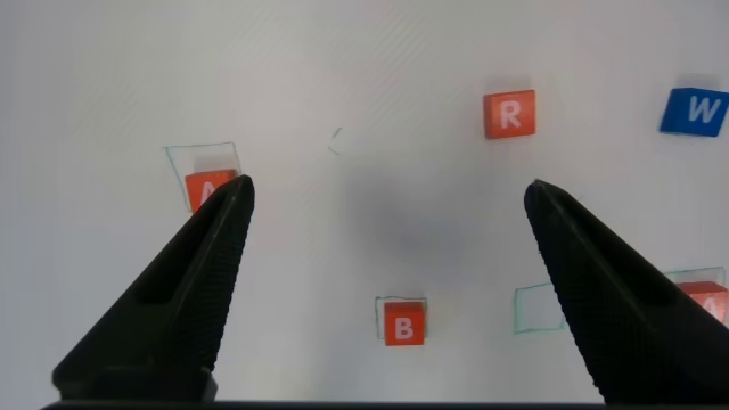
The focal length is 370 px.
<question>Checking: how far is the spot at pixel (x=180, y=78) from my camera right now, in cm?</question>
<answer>approx. 24.8 cm</answer>
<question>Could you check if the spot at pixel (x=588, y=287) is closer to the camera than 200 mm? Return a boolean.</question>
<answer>true</answer>
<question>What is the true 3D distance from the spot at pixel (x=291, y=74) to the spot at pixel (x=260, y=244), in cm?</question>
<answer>approx. 12.3 cm</answer>
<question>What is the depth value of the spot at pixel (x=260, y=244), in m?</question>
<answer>approx. 0.274 m</answer>
